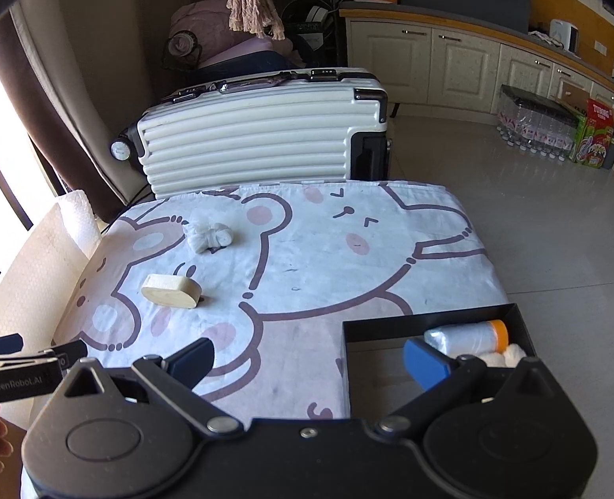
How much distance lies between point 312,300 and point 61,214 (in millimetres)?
496

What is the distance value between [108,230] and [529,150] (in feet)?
5.140

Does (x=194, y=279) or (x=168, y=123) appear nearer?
(x=194, y=279)

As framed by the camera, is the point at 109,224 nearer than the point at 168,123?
No

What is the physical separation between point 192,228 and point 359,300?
26.9 centimetres

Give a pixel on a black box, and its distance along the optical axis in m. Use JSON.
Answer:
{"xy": [424, 315], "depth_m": 0.263}

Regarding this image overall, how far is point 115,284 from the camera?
0.426 metres

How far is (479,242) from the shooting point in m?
0.420

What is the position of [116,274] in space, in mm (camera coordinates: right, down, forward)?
(-337, 39, 442)

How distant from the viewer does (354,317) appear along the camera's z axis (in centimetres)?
34.6

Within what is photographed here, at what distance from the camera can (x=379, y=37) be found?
96.8 centimetres

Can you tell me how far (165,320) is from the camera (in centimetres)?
36.5

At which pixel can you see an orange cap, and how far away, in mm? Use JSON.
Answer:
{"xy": [499, 336], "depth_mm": 249}

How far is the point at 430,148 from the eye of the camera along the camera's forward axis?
1003mm

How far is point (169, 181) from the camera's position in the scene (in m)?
0.550

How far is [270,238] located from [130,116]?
484mm

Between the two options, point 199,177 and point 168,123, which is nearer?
point 168,123

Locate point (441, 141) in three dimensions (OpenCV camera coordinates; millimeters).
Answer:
(537, -443, 1046)

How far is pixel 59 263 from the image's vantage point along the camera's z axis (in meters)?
0.403
